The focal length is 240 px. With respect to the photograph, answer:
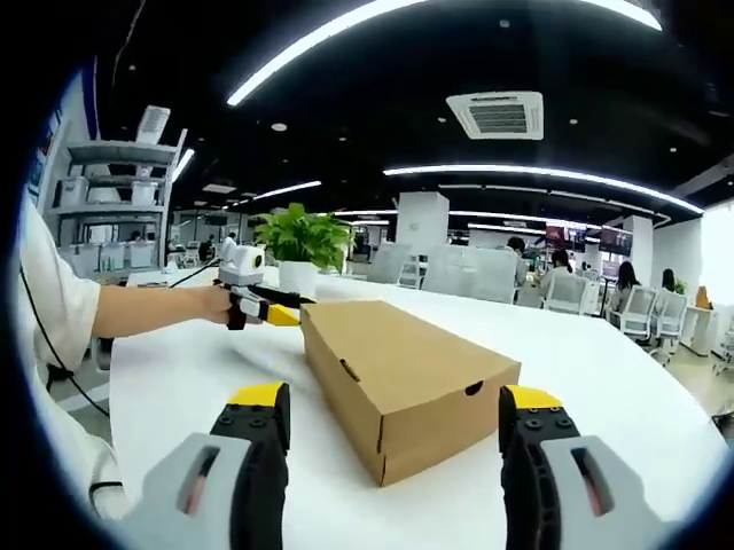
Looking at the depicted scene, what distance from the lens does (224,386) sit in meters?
0.248

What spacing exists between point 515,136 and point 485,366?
118.13 inches

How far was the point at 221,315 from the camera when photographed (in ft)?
1.116

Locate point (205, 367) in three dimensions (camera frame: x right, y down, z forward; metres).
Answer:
(-0.277, 0.134, 0.279)

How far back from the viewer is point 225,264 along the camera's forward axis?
33.5 centimetres

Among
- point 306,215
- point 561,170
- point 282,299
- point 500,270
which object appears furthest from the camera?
point 561,170

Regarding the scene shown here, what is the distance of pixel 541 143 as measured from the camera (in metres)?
2.299

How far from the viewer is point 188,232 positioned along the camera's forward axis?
14.406 feet

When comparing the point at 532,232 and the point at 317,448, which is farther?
the point at 532,232

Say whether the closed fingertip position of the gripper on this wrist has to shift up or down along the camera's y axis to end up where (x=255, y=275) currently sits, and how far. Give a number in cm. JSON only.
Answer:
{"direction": "up", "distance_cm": 6.4}

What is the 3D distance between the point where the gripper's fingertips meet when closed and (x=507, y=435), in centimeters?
6.8

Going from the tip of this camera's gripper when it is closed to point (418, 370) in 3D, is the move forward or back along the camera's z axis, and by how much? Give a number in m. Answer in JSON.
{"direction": "forward", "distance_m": 0.061}

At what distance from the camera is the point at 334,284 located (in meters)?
1.148

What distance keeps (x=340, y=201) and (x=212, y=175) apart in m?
3.074

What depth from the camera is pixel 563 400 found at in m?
0.254

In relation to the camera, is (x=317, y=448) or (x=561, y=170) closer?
(x=317, y=448)

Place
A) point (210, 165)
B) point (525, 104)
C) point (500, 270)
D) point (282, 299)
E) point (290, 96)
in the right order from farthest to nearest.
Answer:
point (210, 165)
point (290, 96)
point (525, 104)
point (500, 270)
point (282, 299)

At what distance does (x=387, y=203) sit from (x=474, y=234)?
6.574 feet

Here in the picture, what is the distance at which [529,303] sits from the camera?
2417 millimetres

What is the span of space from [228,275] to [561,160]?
157.53 inches

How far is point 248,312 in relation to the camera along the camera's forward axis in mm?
316

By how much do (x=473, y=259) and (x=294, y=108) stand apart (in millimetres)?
2791

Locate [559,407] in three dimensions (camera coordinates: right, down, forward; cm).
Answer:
(6.8, 5.0, 6.6)

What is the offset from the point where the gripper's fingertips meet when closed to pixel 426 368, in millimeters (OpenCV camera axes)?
(23, 19, 65)

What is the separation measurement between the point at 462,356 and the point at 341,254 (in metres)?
0.695

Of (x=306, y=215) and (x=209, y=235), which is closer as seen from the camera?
(x=306, y=215)

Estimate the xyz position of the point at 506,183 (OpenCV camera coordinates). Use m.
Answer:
(2.455, -1.958, 4.176)
